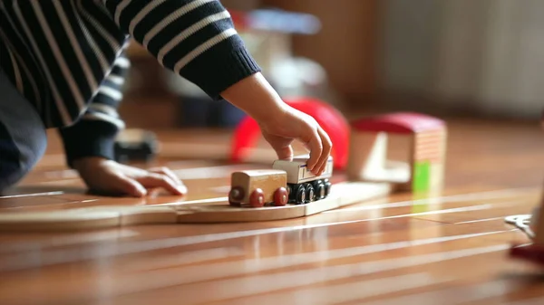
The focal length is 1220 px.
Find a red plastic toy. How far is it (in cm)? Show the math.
Pixel: (310, 109)
Edges: (234, 135), (349, 127)
Apparent span = sqrt((349 - 234)^2 + (135 - 127)^2) = 115 px
True span ≈ 16.0 cm
Distance = focal length * true span / apparent span = 1220 * 16.0 / 115 = 169.7 cm
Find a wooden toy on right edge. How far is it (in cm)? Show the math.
Pixel: (399, 171)
Edges: (349, 147), (445, 155)
Apparent span = sqrt((445 - 349)^2 + (155 - 147)^2) = 96 px
True span ≈ 12.0 cm
Distance = focal length * true span / apparent span = 1220 * 12.0 / 96 = 152.5 cm
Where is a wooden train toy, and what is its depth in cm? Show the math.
Pixel: (280, 184)
Edges: (228, 192), (332, 175)
Apparent span = sqrt((332 - 228)^2 + (192 - 175)^2) = 105 px
True span ≈ 10.8 cm
Distance = focal length * true span / apparent span = 1220 * 10.8 / 105 = 125.5 cm
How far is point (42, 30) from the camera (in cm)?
131.2
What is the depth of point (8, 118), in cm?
128.3
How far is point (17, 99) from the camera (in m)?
1.31
